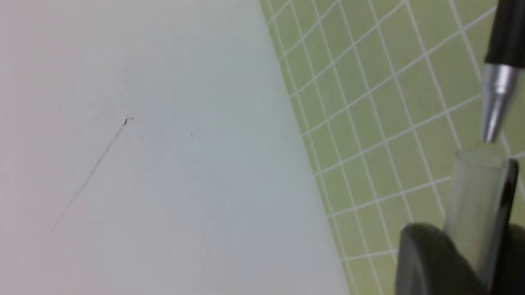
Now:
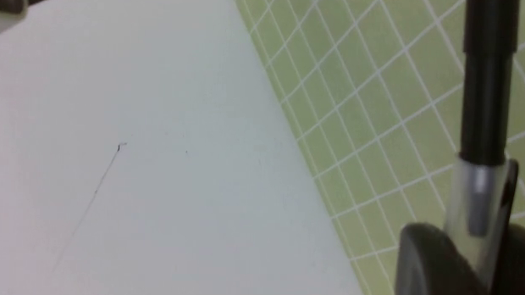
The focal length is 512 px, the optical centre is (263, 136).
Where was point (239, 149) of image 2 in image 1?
[244, 138]
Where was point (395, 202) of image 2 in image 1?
[396, 206]
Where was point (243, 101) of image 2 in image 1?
[253, 90]
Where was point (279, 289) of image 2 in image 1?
[268, 281]
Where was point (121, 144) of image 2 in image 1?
[128, 118]
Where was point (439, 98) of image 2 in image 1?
[453, 107]
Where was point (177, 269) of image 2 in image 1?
[170, 249]
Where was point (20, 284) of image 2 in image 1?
[13, 246]
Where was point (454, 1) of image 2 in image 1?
[481, 12]
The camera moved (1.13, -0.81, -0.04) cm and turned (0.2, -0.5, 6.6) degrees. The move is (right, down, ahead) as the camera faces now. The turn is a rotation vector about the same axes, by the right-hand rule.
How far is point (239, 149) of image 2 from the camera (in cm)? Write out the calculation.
Same point in image 1: (244, 138)
Lens distortion: small
Corrected for the turn = (244, 138) rotated by (-0.2, 0.5, -6.6) degrees = (249, 142)
Disparity in x = 249 - 239 = 10 px
Pixels from centre = 249 - 263 = -14 px
Depth = (focal length × move right - pixels from centre × move ahead) / disparity = (512 × 1.13 - (-14) × (-0.04)) / 10 = (578.56 - 0.56) / 10 = 578 / 10 = 57.8 cm
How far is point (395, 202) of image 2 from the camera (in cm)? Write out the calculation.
Same point in image 1: (396, 206)
Lens distortion: small
Corrected for the turn = (396, 206) rotated by (-0.2, 0.5, -6.6) degrees = (408, 192)
Disparity in x = 408 - 395 = 13 px
Pixels from centre = 408 - 263 = 145 px
Depth = (focal length × move right - pixels from centre × move ahead) / disparity = (512 × 1.13 - 145 × (-0.04)) / 13 = (578.56 - (-5.8)) / 13 = 584.36 / 13 = 45.0 cm
